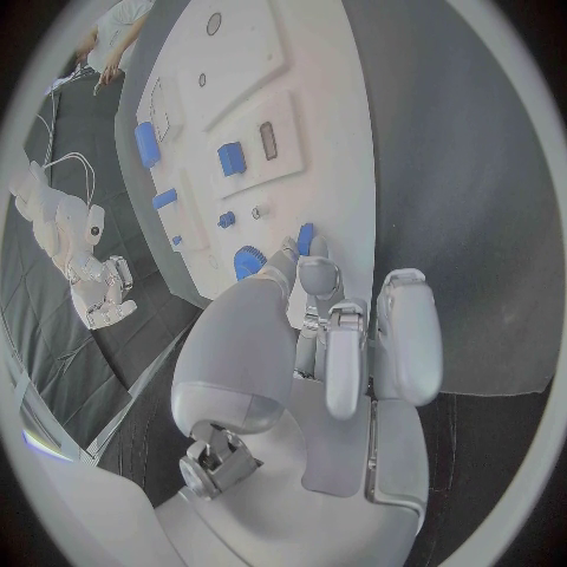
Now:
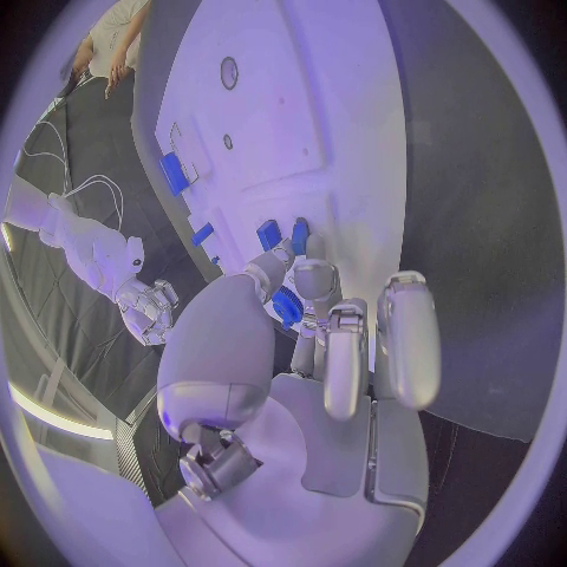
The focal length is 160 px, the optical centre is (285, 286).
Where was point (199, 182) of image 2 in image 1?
[168, 144]
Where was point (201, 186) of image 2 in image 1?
[170, 149]
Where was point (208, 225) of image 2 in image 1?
[172, 190]
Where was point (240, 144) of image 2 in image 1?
[213, 79]
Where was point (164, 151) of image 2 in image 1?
[141, 128]
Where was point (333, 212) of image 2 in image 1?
[297, 113]
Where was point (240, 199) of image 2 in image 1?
[206, 144]
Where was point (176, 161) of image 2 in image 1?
[151, 129]
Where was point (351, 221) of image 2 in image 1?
[315, 116]
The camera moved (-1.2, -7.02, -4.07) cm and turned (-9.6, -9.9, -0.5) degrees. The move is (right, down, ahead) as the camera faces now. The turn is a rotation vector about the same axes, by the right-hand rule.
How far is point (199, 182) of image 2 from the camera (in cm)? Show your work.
Match in image 1: (168, 144)
Lens distortion: too large to triangulate
Depth ≈ 21.1 cm
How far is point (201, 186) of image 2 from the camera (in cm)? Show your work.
Match in image 1: (170, 149)
Lens distortion: too large to triangulate
Depth ≈ 21.3 cm
